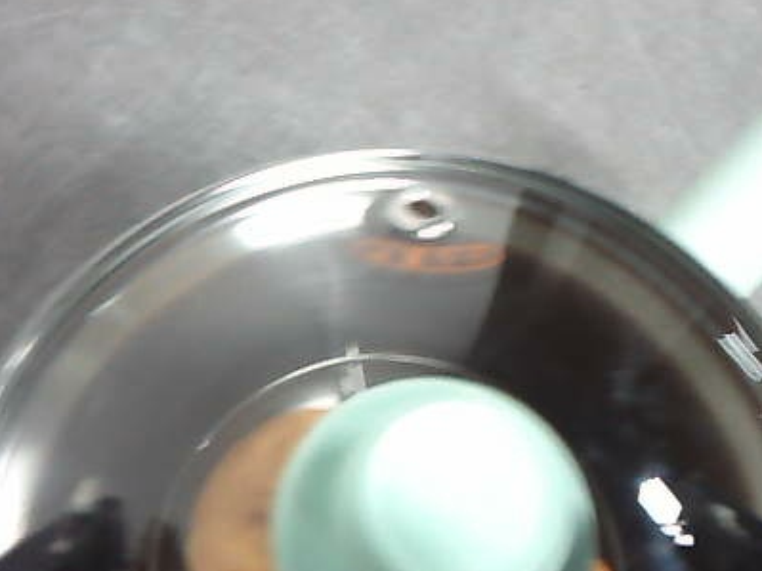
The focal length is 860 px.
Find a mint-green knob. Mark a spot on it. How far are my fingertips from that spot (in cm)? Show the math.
Where the fingertips would meet: pixel (410, 518), depth ≈ 12.3 cm
Mint-green knob: pixel (434, 539), depth ≈ 10.9 cm
Ahead = object depth - fingertip depth = 10.9 - 12.3 = -1.4 cm
Right of the fingertips ≈ 0.3 cm
Down from the fingertips ≈ -0.1 cm
Distance = sqrt(ahead^2 + right^2 + down^2) = sqrt((-1.4)^2 + 0.3^2 + (-0.1)^2) = 1.4 cm
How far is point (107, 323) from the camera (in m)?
0.160
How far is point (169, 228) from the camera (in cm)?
16.4
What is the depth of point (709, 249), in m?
0.211
